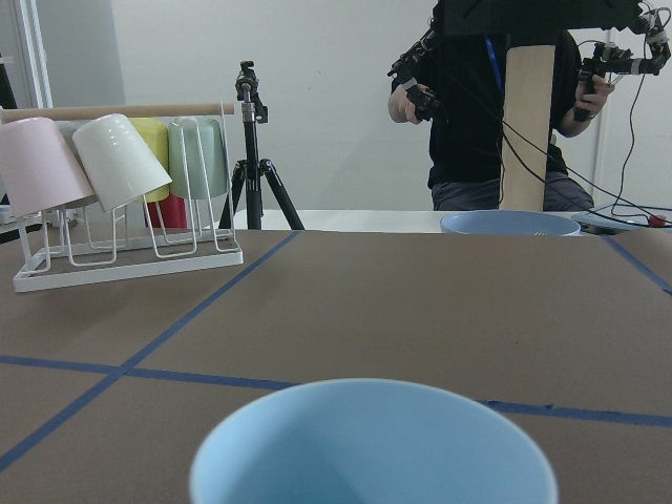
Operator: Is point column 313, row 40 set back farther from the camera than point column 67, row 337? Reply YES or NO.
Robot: YES
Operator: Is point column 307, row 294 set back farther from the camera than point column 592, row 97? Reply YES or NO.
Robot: NO
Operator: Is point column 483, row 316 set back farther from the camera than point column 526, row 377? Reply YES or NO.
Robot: YES
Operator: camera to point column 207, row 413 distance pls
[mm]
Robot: 276 millimetres
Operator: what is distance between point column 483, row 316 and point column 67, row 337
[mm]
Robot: 326 millimetres
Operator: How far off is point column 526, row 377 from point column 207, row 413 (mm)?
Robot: 192 millimetres
